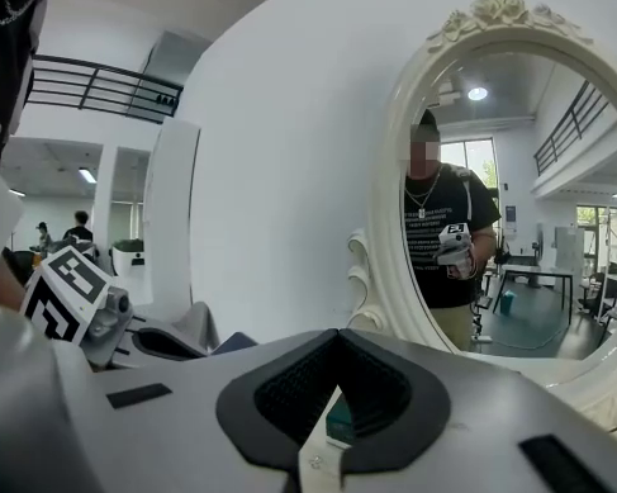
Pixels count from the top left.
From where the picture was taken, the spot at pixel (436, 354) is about 6.9 cm away.
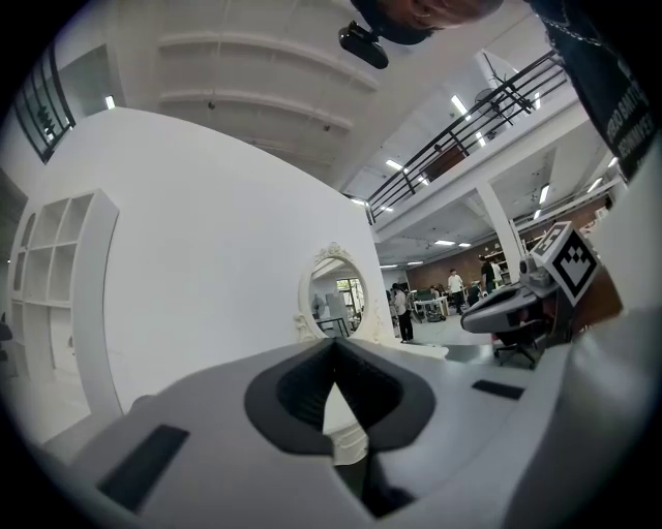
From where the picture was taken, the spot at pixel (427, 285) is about 597.6 cm away.
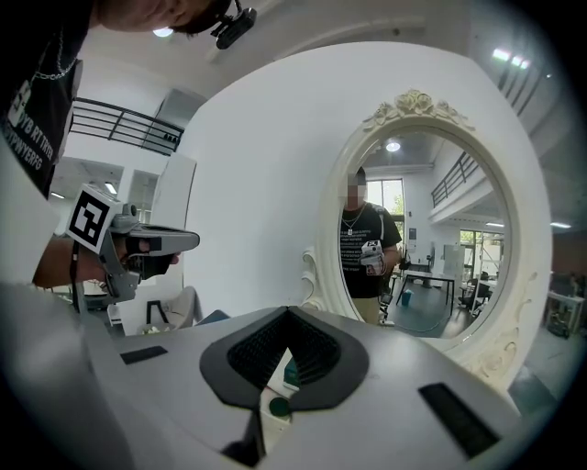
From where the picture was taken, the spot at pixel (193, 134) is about 144.3 cm away.
